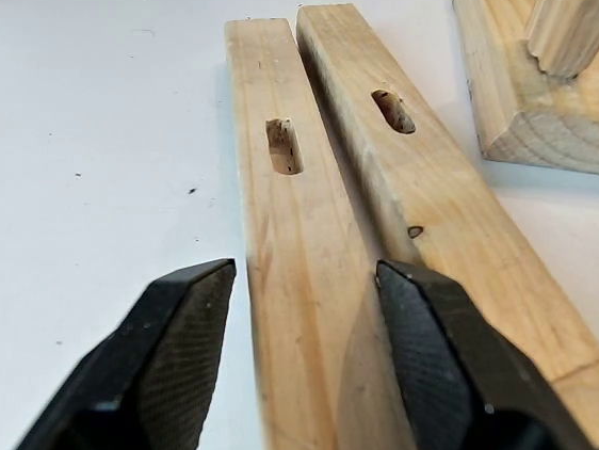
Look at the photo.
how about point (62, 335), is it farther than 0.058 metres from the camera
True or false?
true
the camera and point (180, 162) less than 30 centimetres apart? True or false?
true
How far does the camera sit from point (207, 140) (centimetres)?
About 15.6 centimetres.
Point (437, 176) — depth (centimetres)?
Approximately 11.3 centimetres.
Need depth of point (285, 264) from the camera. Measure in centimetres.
9.6 centimetres from the camera.
